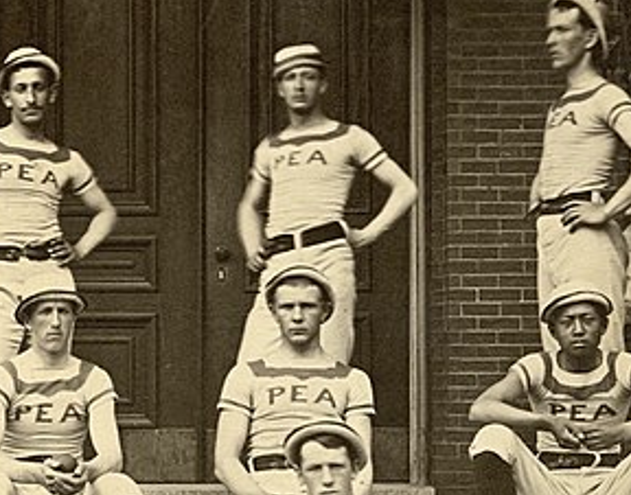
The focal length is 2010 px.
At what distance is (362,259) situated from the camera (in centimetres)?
1058

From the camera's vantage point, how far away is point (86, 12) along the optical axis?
10566 mm

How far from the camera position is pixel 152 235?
1050 cm

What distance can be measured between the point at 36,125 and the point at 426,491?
2.69 meters

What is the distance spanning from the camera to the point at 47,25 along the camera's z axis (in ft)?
34.5

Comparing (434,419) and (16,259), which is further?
(434,419)

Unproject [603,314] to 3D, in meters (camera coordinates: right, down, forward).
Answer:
(1.10, 0.26, 7.77)

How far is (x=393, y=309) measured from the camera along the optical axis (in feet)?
34.7

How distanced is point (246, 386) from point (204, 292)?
9.75 ft

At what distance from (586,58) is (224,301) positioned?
2803 mm

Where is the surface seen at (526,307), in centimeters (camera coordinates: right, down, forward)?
(109, 31, 1046)

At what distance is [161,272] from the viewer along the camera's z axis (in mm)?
10483

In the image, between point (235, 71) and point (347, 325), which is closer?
point (347, 325)

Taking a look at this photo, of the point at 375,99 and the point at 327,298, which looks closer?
the point at 327,298

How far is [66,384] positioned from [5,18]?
351 cm

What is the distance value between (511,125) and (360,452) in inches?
159

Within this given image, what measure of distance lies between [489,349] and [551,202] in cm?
202

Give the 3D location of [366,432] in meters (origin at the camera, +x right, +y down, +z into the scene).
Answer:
(0.19, 0.68, 7.40)

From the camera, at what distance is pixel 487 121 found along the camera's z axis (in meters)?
10.5

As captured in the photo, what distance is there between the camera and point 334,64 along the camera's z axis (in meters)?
10.6

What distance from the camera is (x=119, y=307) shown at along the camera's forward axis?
10478 millimetres
